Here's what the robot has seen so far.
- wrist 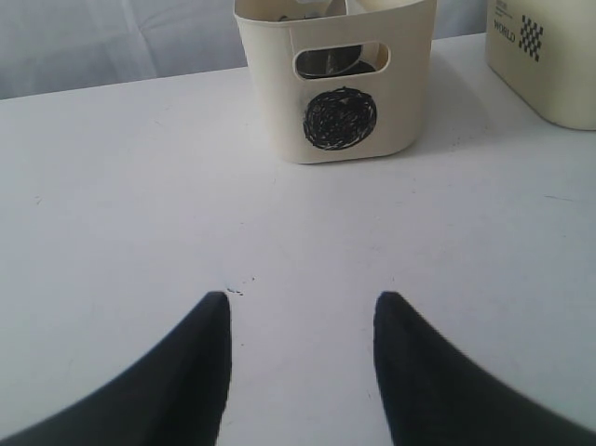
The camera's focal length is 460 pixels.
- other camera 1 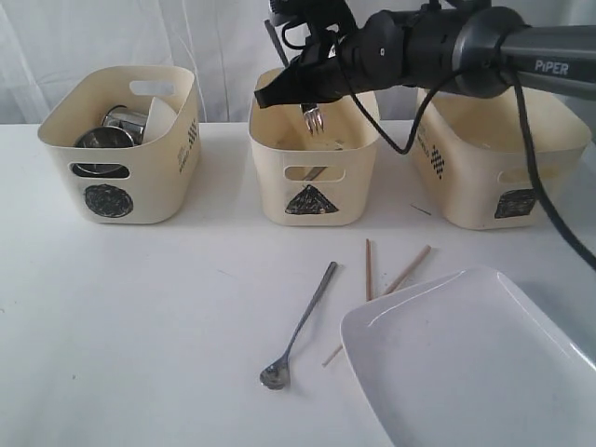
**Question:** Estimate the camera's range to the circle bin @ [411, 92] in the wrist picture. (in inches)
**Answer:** Roughly 16.0 in from the viewpoint.

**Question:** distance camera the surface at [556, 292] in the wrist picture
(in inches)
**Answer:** 11.8 in.

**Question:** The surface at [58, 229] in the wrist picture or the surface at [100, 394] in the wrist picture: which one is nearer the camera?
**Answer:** The surface at [100, 394] in the wrist picture, by the look of it.

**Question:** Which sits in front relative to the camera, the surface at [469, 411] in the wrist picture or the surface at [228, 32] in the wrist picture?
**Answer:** The surface at [469, 411] in the wrist picture is in front.

